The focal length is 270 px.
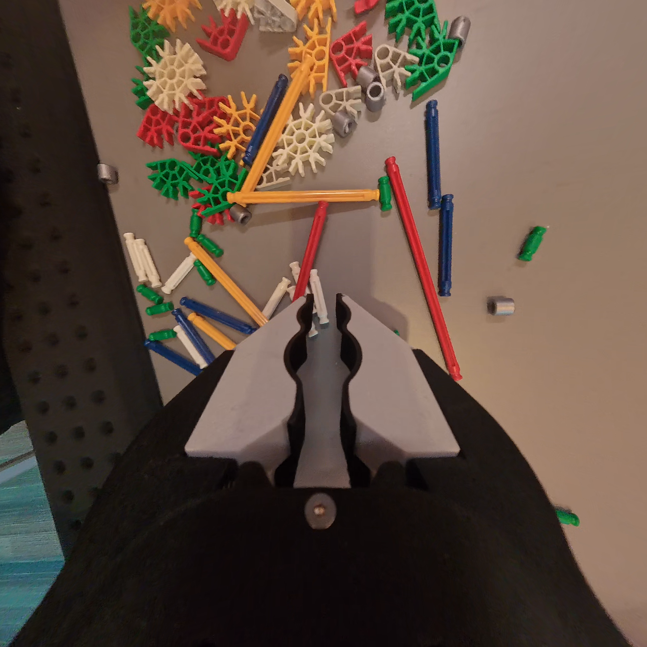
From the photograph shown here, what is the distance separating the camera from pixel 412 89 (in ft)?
0.492

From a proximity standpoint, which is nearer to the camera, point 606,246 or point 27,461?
point 606,246

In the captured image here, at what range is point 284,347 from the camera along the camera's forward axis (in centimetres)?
9.5

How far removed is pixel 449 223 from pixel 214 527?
0.528 feet

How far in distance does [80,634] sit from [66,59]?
0.957 feet

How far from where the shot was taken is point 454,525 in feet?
0.157

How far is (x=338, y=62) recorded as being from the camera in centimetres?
15.2

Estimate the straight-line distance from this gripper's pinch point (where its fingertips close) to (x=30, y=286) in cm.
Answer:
19.6

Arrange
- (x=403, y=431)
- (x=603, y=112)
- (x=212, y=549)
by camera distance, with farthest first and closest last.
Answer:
(x=603, y=112), (x=403, y=431), (x=212, y=549)

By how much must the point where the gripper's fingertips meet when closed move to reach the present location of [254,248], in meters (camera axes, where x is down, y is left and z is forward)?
(-0.033, 0.044, 0.021)

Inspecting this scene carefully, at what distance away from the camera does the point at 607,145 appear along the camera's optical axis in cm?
13.7

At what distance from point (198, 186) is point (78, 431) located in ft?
0.595

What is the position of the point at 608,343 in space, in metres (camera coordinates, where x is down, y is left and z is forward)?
(0.010, -0.152, 0.144)

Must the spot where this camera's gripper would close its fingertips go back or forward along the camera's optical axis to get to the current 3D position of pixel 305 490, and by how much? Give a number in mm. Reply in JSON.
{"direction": "back", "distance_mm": 100}

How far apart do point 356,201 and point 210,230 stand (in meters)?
0.095

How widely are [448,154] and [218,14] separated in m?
0.163

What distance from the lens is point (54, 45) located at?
0.175 m

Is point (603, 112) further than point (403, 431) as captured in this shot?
Yes

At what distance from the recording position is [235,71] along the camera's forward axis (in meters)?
0.165

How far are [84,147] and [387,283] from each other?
21.6cm

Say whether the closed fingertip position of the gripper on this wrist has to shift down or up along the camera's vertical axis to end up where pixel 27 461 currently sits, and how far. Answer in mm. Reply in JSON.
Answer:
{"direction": "down", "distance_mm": 675}

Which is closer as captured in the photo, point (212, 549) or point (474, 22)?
point (212, 549)

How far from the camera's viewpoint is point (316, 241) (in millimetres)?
157

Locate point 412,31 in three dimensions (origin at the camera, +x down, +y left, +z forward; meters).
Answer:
(-0.153, -0.047, 0.142)

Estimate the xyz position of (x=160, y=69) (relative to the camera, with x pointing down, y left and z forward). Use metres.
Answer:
(-0.150, 0.096, 0.161)

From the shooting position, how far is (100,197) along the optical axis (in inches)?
7.11

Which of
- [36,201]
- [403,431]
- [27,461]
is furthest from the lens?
[27,461]
